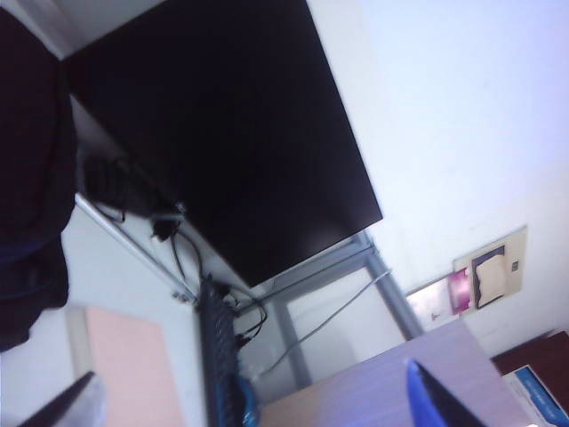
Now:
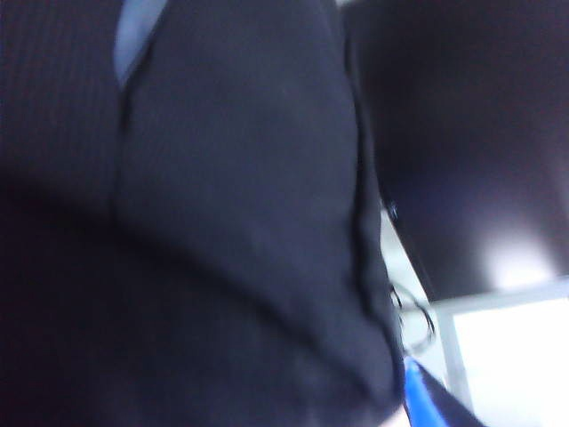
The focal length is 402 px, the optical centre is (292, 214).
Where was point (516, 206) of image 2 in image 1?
[273, 188]
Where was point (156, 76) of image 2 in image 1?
out of view
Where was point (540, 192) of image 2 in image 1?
[283, 174]
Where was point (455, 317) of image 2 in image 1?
[288, 303]
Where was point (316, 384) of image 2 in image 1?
out of view
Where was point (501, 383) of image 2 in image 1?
[327, 344]
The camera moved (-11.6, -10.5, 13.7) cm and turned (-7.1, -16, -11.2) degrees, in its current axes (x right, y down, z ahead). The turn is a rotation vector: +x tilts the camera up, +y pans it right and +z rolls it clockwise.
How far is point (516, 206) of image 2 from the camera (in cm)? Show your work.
Match in image 1: (273, 188)
Lens distortion: small
Corrected for the turn = (273, 188) rotated by (7.1, 16, 11.2) degrees = (398, 144)
Disparity in x = 398 - 516 = -118 px
Pixels from centre = 398 - 292 = 106 px
Depth = (focal length · move right - pixels from centre · move ahead) / disparity = (402 · (-11.6) - 106 · 13.7) / (-118) = (-4663.2 - 1452.2) / (-118) = -6115.4 / (-118) = 51.8 cm
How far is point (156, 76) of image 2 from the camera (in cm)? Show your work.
Match in image 1: out of view, so can't triangulate
Estimated depth ≈ 11.6 cm
